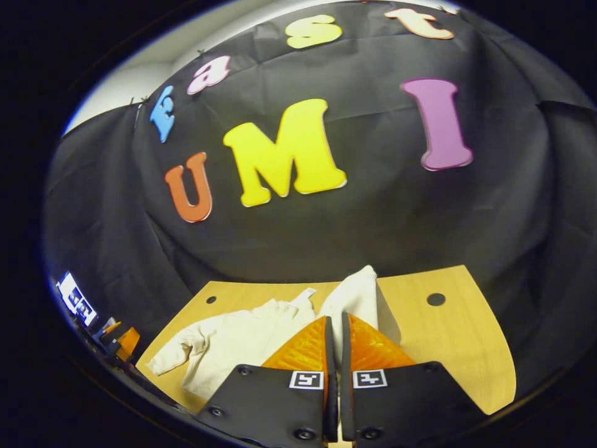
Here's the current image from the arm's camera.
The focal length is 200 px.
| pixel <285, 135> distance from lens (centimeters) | 53 |
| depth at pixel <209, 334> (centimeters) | 52 |
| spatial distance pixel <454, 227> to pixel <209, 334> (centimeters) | 87 |
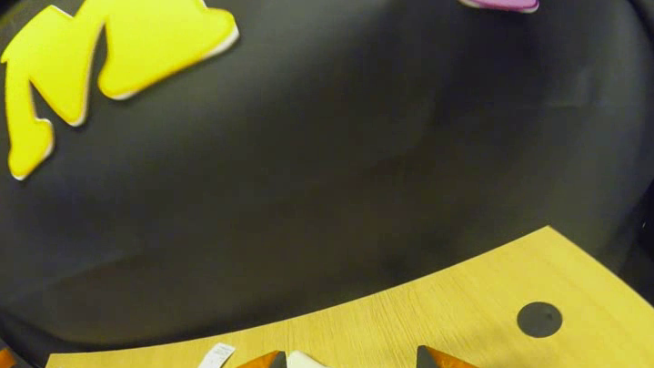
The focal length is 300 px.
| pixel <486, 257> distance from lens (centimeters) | 35 |
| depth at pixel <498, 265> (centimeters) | 33 |
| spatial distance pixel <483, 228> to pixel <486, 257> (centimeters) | 5 |
